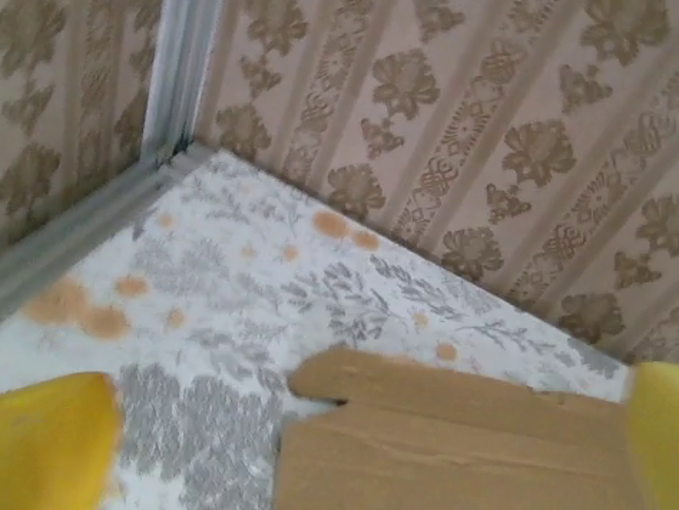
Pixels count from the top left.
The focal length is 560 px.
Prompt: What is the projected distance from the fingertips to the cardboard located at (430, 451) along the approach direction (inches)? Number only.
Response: 8.6

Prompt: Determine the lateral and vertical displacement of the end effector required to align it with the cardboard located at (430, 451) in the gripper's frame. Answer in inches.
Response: 2.0 right, then 11.2 down

